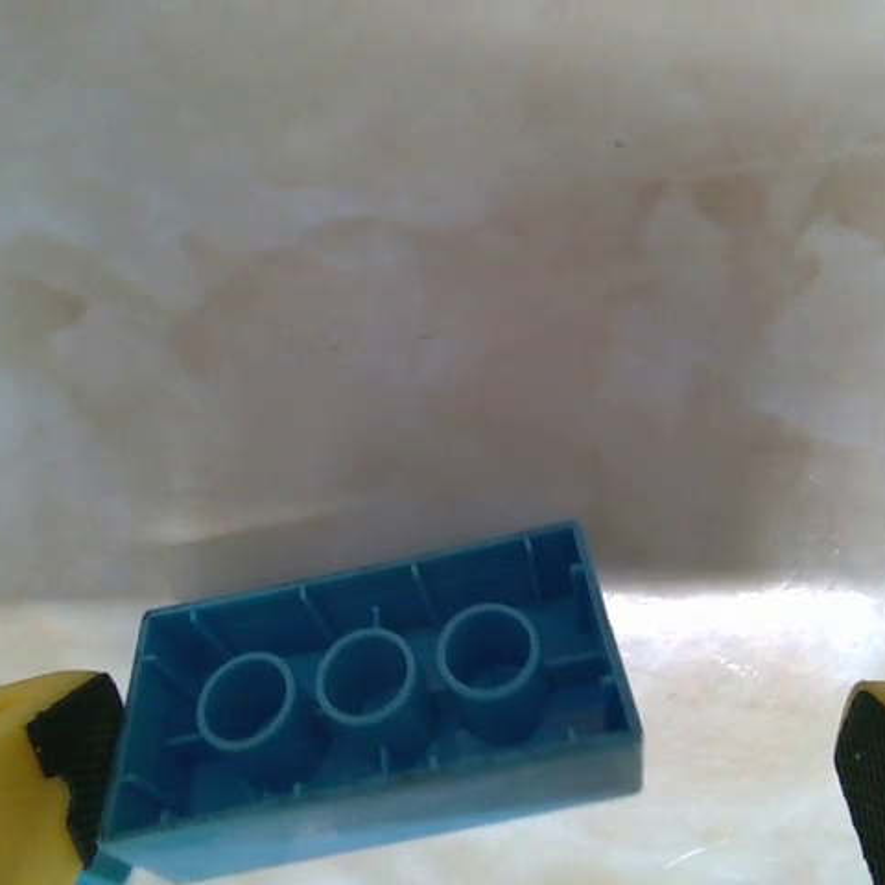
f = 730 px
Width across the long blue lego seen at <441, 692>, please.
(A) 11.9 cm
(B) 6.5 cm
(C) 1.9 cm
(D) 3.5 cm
D
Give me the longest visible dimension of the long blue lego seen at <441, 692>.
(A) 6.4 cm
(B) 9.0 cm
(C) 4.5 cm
A
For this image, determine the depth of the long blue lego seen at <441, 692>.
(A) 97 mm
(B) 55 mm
A
